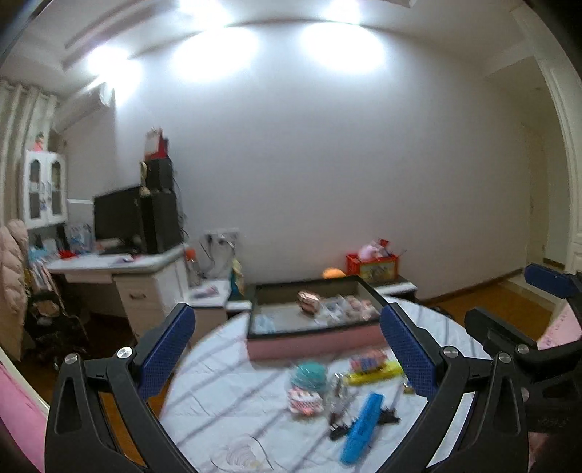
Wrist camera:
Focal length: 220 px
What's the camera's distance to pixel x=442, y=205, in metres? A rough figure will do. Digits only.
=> 1.5
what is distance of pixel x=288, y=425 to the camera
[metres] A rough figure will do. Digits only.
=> 0.2
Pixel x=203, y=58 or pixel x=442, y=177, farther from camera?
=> pixel x=442, y=177
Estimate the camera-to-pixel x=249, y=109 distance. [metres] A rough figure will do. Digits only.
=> 1.4
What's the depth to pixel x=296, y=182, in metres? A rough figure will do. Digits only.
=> 1.5
